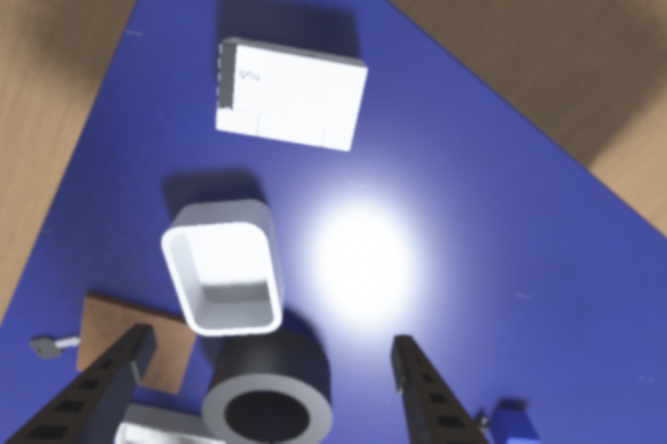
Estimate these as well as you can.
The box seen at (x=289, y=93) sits 13.5 cm from the gripper's fingertips.
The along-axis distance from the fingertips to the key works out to 15.1 cm.
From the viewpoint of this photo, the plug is 38.4 cm away.
